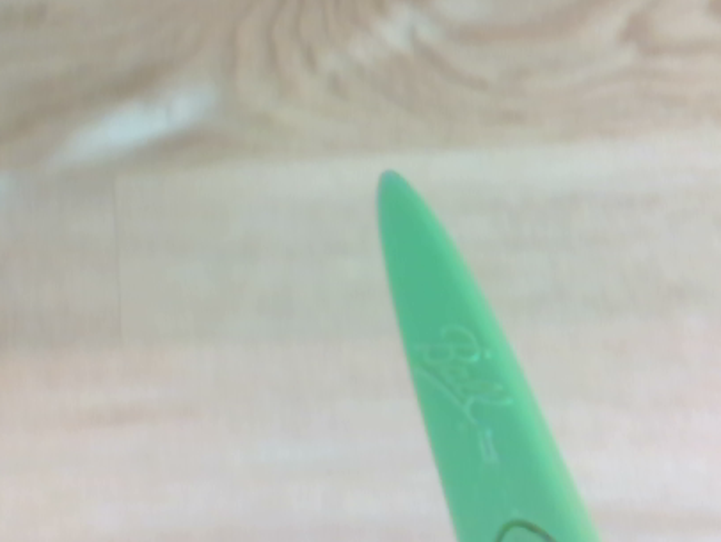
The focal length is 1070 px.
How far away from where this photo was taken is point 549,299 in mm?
290

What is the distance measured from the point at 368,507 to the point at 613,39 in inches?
5.62

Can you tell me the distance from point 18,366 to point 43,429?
18 millimetres

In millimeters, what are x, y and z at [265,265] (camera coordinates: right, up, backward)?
(-26, 1, -294)

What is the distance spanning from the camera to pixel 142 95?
29.6cm

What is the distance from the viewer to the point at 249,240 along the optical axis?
29.5cm

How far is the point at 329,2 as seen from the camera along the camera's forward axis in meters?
0.296

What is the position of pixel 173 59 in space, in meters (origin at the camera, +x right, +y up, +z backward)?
(-0.051, 0.058, -0.296)

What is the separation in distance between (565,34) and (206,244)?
0.370ft

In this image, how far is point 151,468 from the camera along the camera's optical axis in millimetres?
293

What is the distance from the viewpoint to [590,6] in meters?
0.292

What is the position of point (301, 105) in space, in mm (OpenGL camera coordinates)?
(-16, 45, -296)

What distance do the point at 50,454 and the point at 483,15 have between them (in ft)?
0.550

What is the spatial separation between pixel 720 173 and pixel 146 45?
0.159 meters

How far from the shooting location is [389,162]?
0.294 m

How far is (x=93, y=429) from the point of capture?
294mm

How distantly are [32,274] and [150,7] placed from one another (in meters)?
0.079

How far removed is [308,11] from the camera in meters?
0.296
